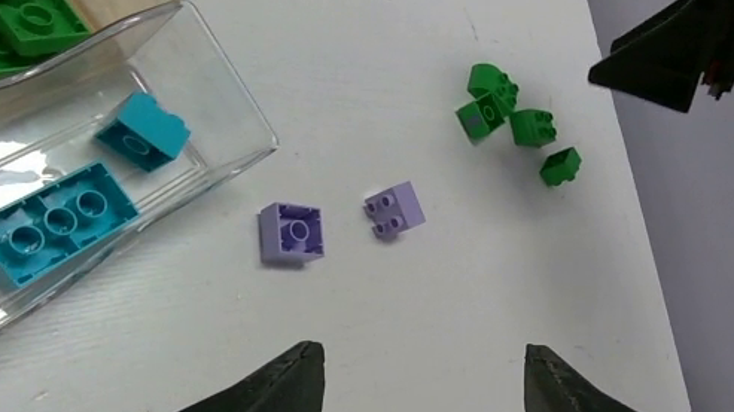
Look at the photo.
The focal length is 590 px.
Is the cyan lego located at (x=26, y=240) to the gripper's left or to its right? Left
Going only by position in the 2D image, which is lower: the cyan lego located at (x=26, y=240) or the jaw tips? The jaw tips
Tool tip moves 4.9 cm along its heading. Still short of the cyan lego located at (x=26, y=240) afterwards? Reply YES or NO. YES
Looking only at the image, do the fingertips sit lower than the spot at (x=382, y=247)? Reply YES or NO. YES
